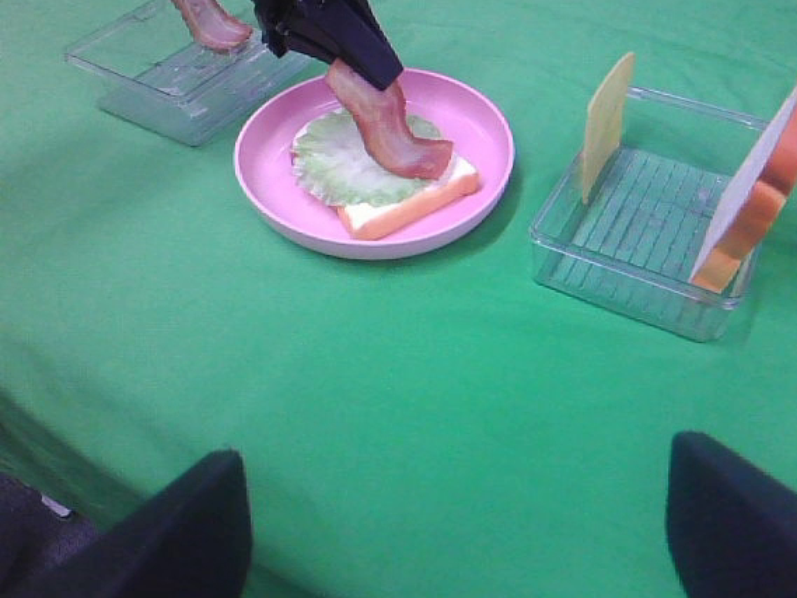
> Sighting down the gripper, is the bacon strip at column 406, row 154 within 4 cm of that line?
Yes.
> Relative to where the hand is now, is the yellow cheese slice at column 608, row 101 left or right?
Right.
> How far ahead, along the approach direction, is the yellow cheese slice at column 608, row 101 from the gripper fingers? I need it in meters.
Around 0.422 m.
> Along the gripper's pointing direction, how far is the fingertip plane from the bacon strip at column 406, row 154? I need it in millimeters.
Around 405 mm.
